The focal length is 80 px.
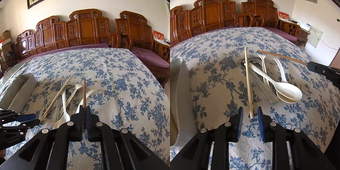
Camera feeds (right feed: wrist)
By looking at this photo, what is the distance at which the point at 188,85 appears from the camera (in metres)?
0.139

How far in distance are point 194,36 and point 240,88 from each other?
1.160 metres

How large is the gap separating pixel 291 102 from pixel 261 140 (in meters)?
0.084

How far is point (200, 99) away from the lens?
0.444ft

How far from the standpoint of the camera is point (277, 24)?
1179 mm

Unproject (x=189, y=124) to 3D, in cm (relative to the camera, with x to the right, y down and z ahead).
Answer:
(-10.1, 6.1, 8.3)

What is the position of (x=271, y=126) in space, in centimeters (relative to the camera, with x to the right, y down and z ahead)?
(1.7, 4.2, 7.4)

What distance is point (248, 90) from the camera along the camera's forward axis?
0.494 feet

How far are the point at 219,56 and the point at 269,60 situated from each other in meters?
0.163

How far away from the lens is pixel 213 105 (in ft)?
0.438

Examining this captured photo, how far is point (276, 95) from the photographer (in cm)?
15.6

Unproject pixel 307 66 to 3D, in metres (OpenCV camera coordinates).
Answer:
(0.106, -0.039, 0.134)

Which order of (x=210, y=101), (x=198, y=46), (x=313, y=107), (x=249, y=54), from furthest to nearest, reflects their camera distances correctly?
1. (x=198, y=46)
2. (x=249, y=54)
3. (x=313, y=107)
4. (x=210, y=101)

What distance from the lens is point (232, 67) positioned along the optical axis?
20.1 cm

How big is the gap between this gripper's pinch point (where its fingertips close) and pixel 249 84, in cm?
5.2

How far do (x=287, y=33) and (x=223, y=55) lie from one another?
1.332 m

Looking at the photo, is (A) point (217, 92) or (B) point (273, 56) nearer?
(A) point (217, 92)

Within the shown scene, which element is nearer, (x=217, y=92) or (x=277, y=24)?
(x=217, y=92)

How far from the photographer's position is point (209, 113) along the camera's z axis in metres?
0.123

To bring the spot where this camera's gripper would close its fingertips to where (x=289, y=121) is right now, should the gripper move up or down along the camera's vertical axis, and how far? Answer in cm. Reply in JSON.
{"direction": "down", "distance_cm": 2.8}

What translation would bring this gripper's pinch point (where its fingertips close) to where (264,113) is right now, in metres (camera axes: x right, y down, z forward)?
(0.026, 0.009, 0.012)

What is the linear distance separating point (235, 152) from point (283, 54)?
33.6 centimetres

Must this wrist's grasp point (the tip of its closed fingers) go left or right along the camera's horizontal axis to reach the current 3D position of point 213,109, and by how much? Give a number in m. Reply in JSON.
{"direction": "left", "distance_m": 0.068}

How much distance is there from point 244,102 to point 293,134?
0.105 meters

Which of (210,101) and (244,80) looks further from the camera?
(244,80)

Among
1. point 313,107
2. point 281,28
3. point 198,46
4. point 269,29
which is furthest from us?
point 281,28

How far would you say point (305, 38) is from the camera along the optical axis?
1211 mm
